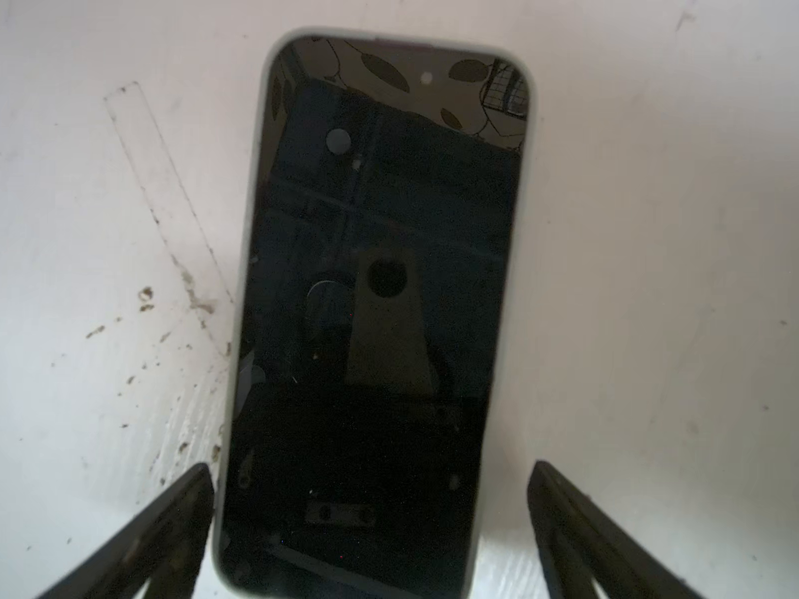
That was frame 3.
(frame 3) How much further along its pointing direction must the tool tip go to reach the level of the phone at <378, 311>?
about 19 mm
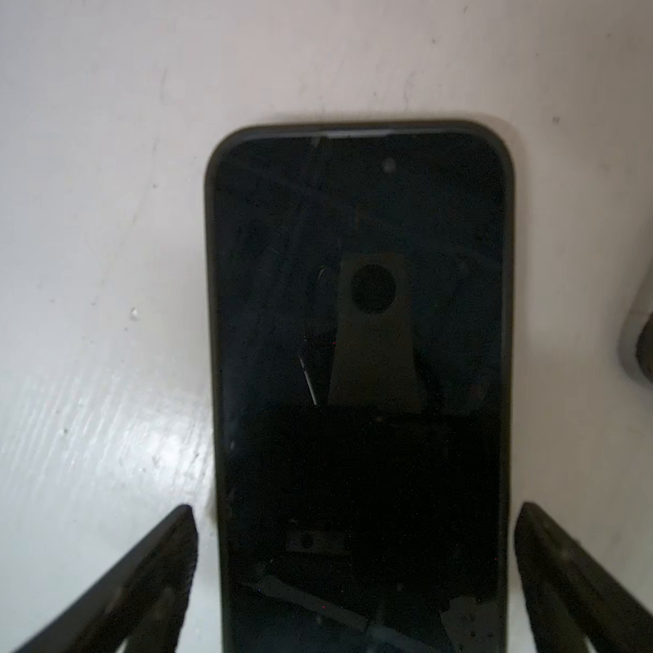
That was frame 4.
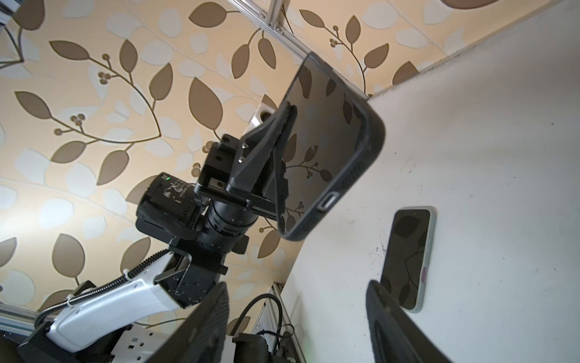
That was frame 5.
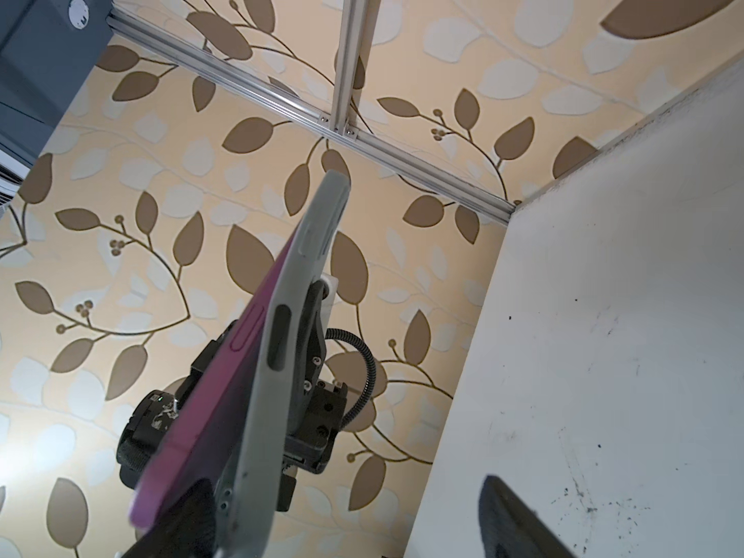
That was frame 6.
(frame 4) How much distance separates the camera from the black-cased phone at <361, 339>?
about 92 mm
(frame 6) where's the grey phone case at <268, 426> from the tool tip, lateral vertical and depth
left by 19 mm, then up by 19 mm, then forward by 5 mm
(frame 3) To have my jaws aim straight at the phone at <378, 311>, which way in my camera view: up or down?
up
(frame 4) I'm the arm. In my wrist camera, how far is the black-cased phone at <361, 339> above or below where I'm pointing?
up by 42 mm
